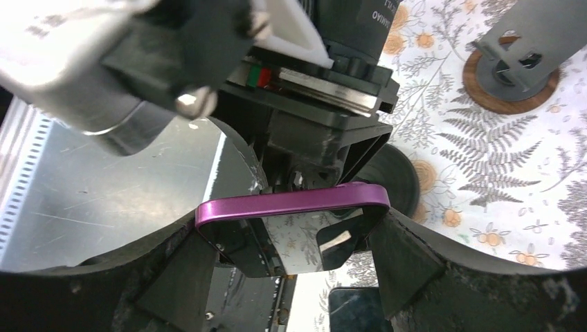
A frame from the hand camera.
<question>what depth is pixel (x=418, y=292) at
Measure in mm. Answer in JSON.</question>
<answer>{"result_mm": 84}</answer>
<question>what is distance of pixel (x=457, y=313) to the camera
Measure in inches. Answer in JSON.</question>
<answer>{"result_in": 2.5}</answer>
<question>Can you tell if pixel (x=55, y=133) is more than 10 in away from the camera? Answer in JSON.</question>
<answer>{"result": true}</answer>
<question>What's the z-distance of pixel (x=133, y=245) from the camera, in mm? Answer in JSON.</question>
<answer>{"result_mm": 90}</answer>
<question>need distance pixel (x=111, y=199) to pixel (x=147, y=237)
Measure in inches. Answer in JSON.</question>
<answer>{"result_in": 16.6}</answer>
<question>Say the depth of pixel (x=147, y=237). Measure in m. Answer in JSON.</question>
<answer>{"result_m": 0.096}</answer>
